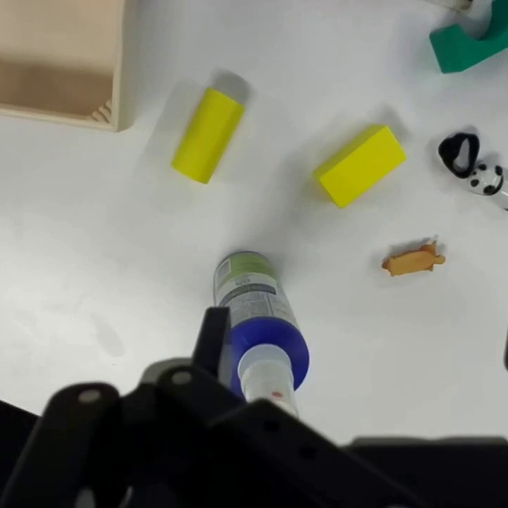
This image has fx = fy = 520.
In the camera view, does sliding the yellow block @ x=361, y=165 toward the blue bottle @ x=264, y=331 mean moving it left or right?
left
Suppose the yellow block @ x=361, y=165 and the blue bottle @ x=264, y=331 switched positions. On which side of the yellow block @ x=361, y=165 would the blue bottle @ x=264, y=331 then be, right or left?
right
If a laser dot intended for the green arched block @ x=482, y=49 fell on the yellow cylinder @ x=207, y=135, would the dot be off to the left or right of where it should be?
left
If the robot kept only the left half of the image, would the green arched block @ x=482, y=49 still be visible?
no
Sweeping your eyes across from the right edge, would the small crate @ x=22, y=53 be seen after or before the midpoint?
after
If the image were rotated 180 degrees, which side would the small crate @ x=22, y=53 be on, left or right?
right
